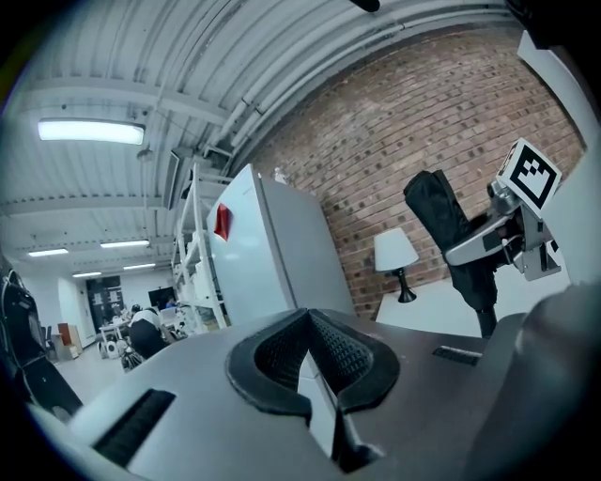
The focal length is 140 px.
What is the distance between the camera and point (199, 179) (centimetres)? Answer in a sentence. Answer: Along the camera's viewing axis, point (199, 179) is 86.1 centimetres out.
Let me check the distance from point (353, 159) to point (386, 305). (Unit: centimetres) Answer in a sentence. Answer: From point (353, 159) to point (386, 305) it is 89.7 centimetres.
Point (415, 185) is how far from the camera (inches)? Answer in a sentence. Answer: The camera is separated from point (415, 185) by 7.1 inches.
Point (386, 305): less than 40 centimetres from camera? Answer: no
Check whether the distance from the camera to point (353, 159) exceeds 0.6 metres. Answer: yes
